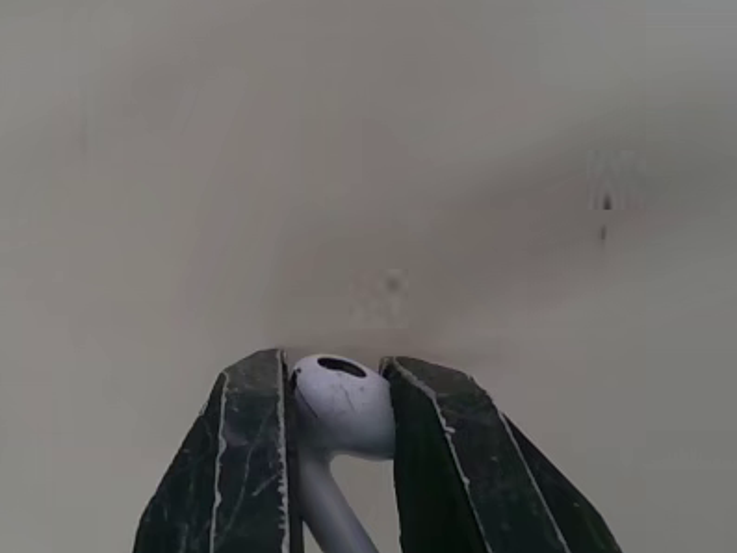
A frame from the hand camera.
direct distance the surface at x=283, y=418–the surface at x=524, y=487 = 25 millimetres
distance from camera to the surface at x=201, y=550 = 59 millimetres
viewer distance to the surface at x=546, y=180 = 104 millimetres
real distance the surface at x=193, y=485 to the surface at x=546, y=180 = 65 millimetres
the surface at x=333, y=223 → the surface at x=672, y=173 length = 47 millimetres
